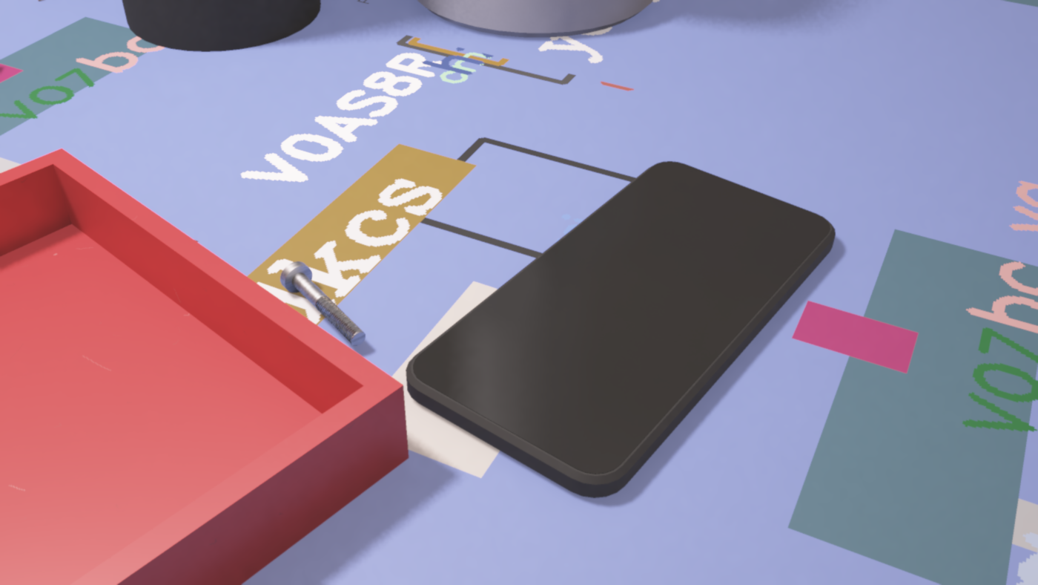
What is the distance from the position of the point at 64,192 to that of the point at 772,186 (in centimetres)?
24.0

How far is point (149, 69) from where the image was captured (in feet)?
1.423

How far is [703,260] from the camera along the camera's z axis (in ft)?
1.056

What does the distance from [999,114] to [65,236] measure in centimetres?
35.4

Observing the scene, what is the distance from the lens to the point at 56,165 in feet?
1.067

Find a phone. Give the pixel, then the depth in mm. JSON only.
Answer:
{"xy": [620, 325], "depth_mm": 297}

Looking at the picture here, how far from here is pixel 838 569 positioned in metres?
0.242

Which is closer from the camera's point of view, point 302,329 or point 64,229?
point 302,329

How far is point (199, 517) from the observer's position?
0.717 feet

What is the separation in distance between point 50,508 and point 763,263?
0.212 metres

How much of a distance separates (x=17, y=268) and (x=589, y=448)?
0.191 m

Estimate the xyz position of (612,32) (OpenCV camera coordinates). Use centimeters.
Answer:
(4.2, -11.8, 46.9)

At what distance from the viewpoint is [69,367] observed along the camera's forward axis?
287 mm

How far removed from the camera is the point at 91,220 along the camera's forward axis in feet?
1.070

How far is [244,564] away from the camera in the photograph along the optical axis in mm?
234

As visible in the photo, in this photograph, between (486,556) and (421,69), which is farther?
(421,69)

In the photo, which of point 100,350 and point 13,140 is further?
point 13,140

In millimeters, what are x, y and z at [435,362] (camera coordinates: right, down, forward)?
(-23, 19, 284)
